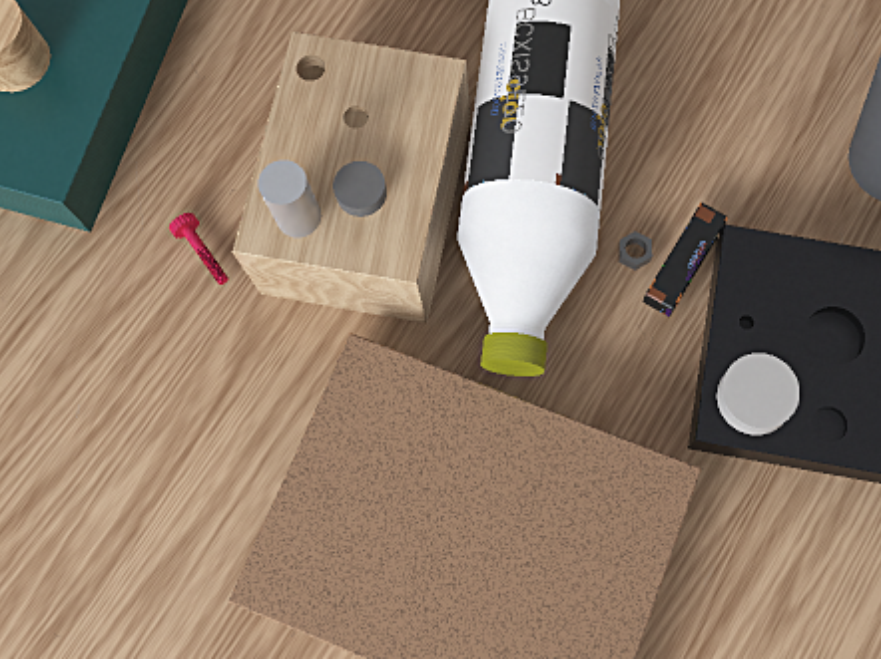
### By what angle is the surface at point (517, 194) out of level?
11 degrees

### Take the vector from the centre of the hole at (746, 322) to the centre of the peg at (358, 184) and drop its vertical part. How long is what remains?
7in

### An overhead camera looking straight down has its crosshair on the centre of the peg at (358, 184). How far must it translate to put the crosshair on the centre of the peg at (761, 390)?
8in

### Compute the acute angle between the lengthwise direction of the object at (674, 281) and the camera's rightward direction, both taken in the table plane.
58 degrees

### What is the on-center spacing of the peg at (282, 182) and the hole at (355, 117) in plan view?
2in

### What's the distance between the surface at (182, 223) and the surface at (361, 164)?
4in

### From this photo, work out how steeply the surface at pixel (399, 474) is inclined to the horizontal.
0 degrees

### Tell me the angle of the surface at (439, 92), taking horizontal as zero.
0 degrees

